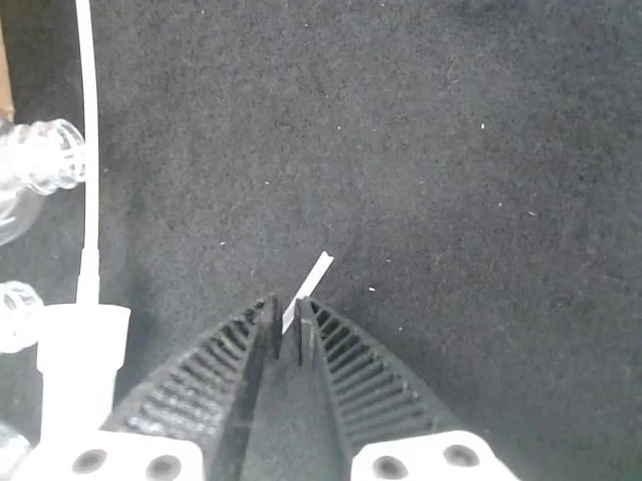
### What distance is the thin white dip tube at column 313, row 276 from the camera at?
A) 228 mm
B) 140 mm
B

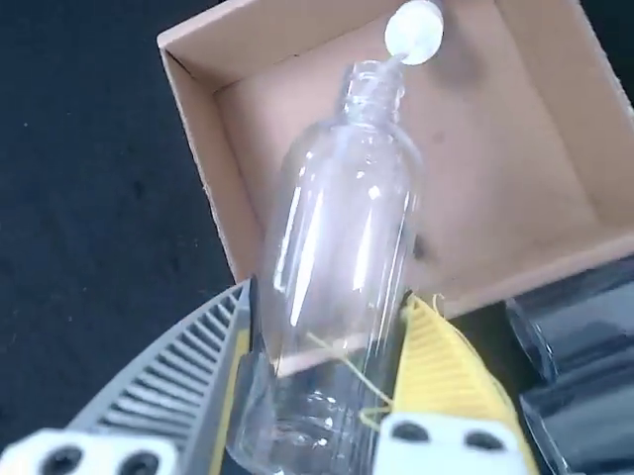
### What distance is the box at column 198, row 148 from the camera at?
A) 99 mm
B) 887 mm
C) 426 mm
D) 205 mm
D

